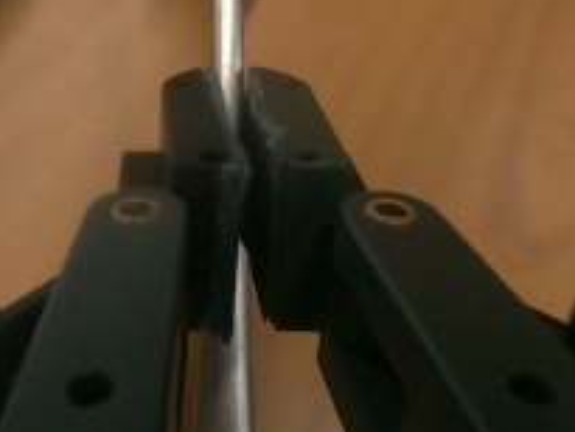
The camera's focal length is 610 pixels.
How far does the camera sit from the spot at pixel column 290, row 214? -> ~8.3 centimetres
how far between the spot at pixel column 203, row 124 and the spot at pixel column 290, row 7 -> ~5.2 centimetres
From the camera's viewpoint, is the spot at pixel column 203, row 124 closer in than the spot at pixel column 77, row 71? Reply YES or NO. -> YES
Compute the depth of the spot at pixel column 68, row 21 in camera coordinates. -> ~11.7 centimetres
